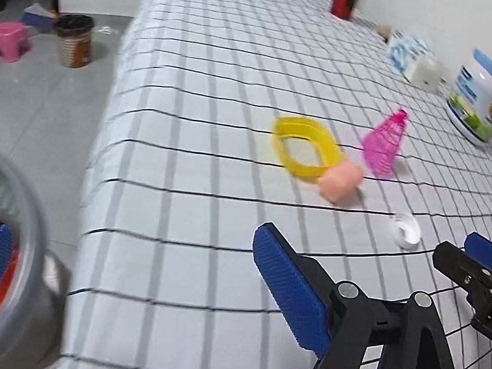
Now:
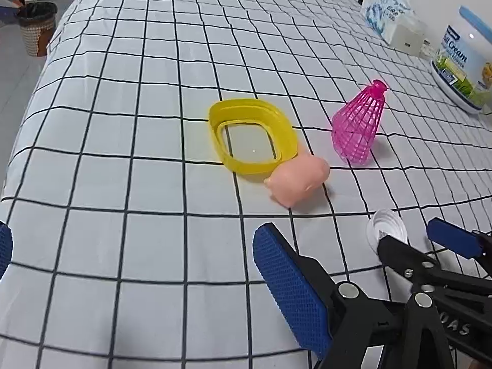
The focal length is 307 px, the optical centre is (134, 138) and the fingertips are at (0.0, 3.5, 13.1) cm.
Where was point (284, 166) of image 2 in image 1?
[331, 170]
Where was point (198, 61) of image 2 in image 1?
[256, 84]
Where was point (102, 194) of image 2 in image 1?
[192, 182]
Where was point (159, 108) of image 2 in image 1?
[230, 119]
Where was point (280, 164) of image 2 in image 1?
[328, 168]
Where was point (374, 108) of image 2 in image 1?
[398, 132]
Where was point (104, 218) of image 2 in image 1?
[196, 200]
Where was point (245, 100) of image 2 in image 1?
[298, 119]
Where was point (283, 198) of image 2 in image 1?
[330, 195]
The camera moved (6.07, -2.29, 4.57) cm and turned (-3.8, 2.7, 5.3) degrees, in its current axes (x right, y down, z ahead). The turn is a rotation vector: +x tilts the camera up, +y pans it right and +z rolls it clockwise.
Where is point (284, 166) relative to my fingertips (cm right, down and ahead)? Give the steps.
Match in image 1: (331, 170)
Lens distortion: large, but it mostly cancels out here
Without the rotation = (331, 170) rotated by (3.8, -2.7, -5.3) degrees = (312, 132)
Shift in y = 132 - 166 = -34 px
Pixels from centre = 132 - 138 = -6 px
Depth = (focal length * move down - pixels from centre * move ahead) / shift = (307 * (-2.29) - (-6) * 4.57) / (-34) = (-703.03 - (-27.42)) / (-34) = -675.61 / (-34) = 19.9 cm
Right of the camera ≈ 10.7 cm
Down from the camera ≈ 2.0 cm
Offset = (right, down, depth) - fingertips = (10.7, 2.0, 19.9) - (0.0, 3.5, 13.1) = (10.7, -1.5, 6.8) cm
Would closing now pinch that exact spot? no
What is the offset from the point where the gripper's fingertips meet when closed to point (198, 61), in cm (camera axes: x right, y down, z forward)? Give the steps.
Match in image 1: (256, 84)
Lens distortion: too large to triangulate
Estimated depth ≈ 32.3 cm
Right of the camera ≈ 7.1 cm
Down from the camera ≈ -8.5 cm
Offset = (right, down, depth) - fingertips = (7.1, -8.5, 32.3) - (0.0, 3.5, 13.1) = (7.1, -12.0, 19.2) cm
Would closing now pinch that exact spot? no
